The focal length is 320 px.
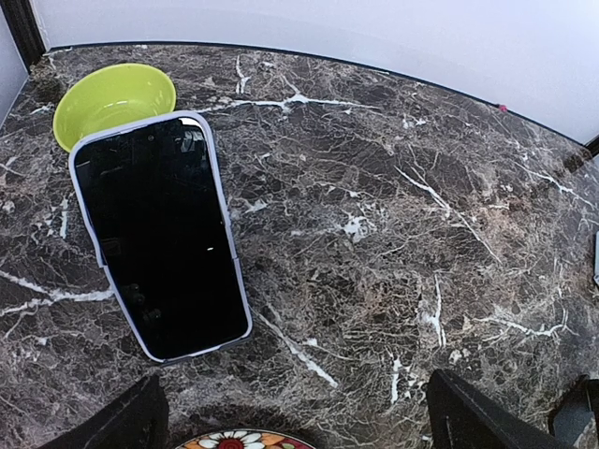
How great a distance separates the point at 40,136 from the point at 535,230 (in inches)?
24.47

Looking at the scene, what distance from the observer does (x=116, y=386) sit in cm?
19.5

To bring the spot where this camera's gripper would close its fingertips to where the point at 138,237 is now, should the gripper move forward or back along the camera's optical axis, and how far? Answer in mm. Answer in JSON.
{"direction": "forward", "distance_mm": 65}

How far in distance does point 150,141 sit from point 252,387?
0.183 m

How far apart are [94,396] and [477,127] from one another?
0.555m

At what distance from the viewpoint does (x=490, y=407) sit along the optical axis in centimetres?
6.2

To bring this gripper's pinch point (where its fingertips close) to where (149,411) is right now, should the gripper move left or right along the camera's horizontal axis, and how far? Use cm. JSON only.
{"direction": "left", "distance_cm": 4.6}

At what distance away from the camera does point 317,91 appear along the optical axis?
1.173ft

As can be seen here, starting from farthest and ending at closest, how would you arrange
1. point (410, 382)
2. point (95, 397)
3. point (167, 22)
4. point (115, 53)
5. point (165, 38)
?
1. point (165, 38)
2. point (167, 22)
3. point (115, 53)
4. point (410, 382)
5. point (95, 397)

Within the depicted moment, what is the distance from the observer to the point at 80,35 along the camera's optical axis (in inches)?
13.08

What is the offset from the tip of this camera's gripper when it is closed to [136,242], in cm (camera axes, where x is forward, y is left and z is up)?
(6.5, 8.5, 4.5)

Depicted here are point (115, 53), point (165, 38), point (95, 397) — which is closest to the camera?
point (95, 397)

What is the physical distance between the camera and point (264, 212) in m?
0.279

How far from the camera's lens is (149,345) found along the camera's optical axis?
0.598 feet

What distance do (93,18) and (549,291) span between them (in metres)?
0.711

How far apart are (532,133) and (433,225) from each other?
14.56 inches

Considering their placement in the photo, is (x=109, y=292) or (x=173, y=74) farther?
(x=173, y=74)

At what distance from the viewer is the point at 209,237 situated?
0.566 ft

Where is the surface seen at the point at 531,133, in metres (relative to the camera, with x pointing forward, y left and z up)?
(0.459, -0.440, 0.169)

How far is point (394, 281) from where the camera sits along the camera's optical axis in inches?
10.98

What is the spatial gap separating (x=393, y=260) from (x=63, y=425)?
0.319 metres

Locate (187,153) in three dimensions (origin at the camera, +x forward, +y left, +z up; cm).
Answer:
(15.2, 5.2, 3.6)

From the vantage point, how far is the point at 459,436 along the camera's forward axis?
0.071 meters

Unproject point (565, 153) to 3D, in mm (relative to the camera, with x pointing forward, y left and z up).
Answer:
(478, -561, 147)

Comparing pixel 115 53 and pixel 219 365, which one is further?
pixel 115 53

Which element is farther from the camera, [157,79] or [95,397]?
[157,79]

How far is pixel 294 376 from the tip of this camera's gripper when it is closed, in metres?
0.149
